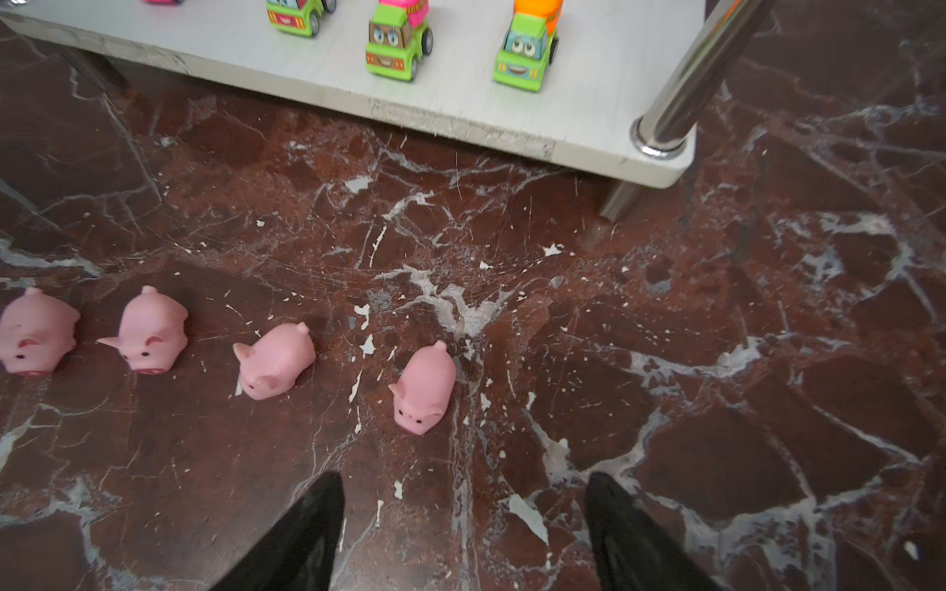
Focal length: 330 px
### If this image were a map with north pointing down, which of the pink pig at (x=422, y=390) or the orange-topped truck would lie further north?
The pink pig

### Which of the pink pig or the orange-topped truck would a wiper moving downward from the image's top border reach sooner?
The orange-topped truck

